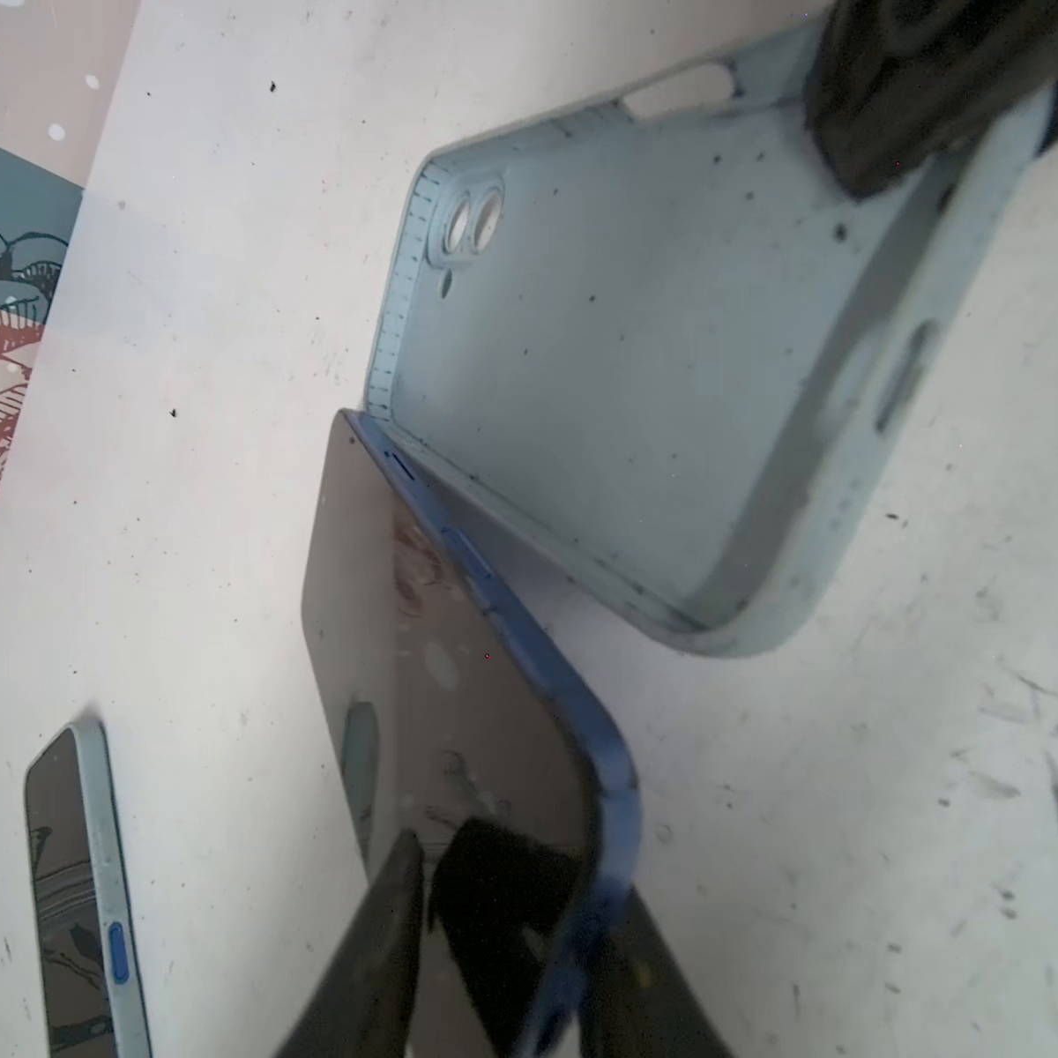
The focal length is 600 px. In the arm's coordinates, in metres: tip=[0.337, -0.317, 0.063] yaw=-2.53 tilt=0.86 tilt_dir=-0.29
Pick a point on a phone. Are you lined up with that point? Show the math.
Phone: pixel (88, 964)
Where the gripper would land if lowered vertically: (489, 860)
Gap right in the picture ≈ -0.240 m
Gap up in the picture ≈ -0.095 m
Picture right, in the arm's axes = (cos(yaw), sin(yaw)) = (cos(-2.53), sin(-2.53)) = (-0.819, -0.574)
Picture up, in the arm's axes = (-sin(yaw), cos(yaw)) = (0.574, -0.819)
Move = gap right · picture right + gap up · picture up = -0.240 · (-0.819, -0.574) + (-0.095) · (0.574, -0.819) = (0.142, 0.216) m
Target = tip + move = (0.337, -0.317) + (0.142, 0.216) = (0.479, -0.101) m
Length of the move = √(0.142² + 0.216²) = 0.258 m
Lined up (within 0.02 m)? 0.258 ≥ 0.02, so no
